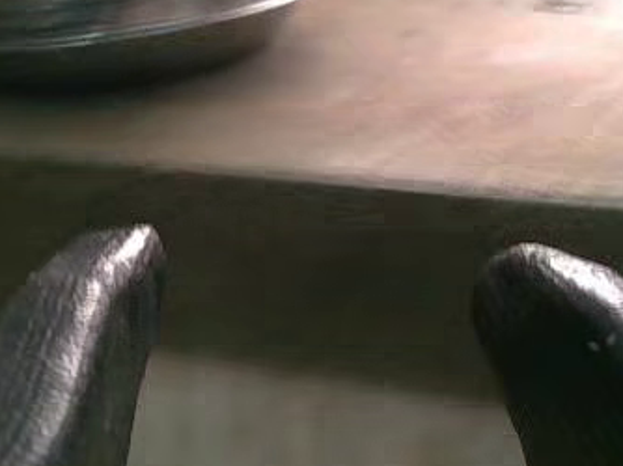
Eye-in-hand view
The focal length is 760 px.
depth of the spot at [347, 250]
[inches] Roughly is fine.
9 in

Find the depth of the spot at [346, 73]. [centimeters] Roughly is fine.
30 cm

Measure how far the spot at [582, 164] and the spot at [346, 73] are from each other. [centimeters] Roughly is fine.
11 cm

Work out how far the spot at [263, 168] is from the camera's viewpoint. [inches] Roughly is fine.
9 in

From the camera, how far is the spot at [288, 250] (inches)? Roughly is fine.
9 in

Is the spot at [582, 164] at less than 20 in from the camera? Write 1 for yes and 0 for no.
1

